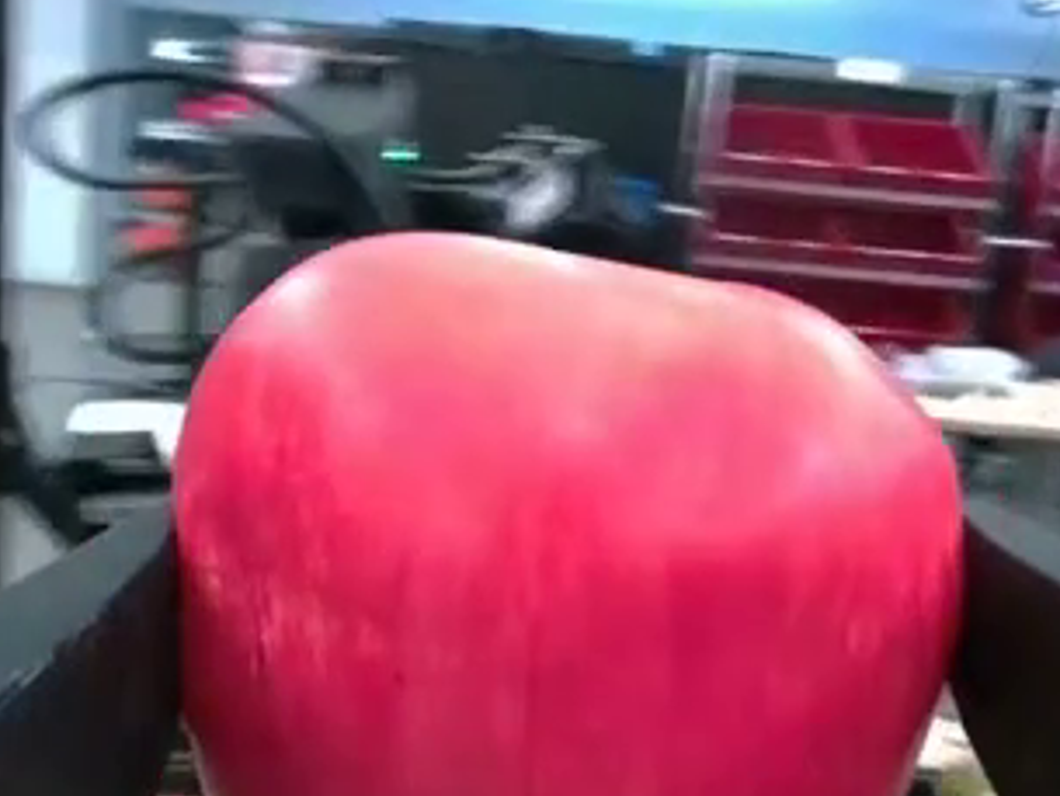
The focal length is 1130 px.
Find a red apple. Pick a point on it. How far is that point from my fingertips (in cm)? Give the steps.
Where the fingertips would meet: pixel (555, 545), depth ≈ 10.9 cm
Red apple: pixel (568, 502), depth ≈ 8.0 cm
Ahead = object depth - fingertip depth = 8.0 - 10.9 = -2.9 cm
Right of the fingertips ≈ -0.2 cm
Down from the fingertips ≈ -0.8 cm
Straight-line distance = √(ahead² + right² + down²) = √((-2.9)² + (-0.2)² + (-0.8)²) = 3.0 cm
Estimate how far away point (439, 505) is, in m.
0.08
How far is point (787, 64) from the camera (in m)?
4.25
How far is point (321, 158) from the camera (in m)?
0.39
